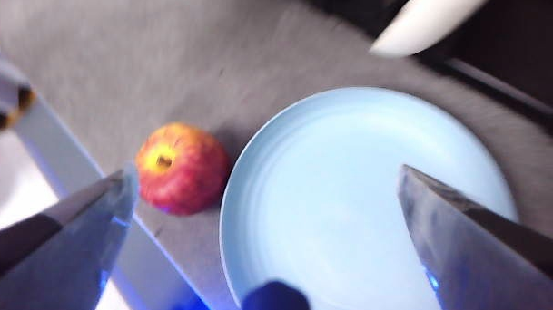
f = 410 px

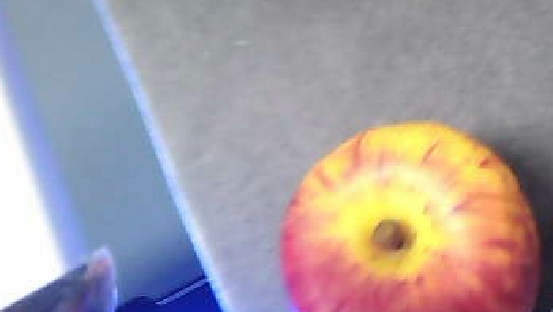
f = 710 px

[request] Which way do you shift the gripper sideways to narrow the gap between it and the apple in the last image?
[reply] right
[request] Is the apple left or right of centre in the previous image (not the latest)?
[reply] left
